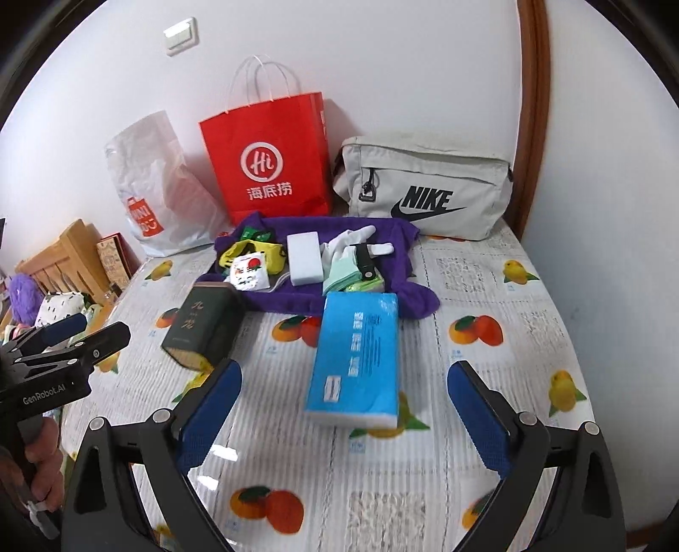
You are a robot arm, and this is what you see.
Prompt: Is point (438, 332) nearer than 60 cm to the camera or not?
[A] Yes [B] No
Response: [A]

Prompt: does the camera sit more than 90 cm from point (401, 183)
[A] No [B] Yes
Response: [A]

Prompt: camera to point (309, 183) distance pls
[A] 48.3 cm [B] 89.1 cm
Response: [A]

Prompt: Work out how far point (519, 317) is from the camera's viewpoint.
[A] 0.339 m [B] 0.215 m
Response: [A]

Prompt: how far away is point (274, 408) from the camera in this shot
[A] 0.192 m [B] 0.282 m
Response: [B]

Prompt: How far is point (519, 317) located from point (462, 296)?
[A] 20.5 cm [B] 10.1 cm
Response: [B]

